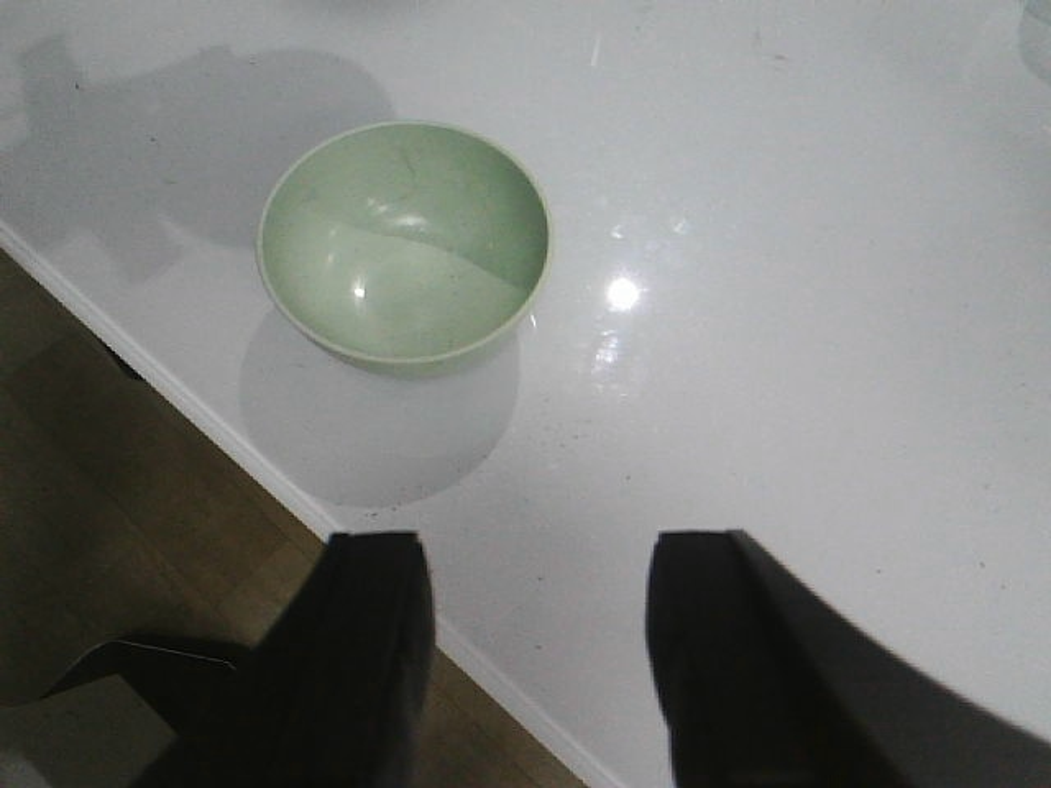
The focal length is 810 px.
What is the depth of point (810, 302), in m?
0.44
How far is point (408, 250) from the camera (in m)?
0.44
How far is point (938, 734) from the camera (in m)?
0.07
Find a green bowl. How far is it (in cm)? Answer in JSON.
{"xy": [403, 242], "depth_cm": 43.9}
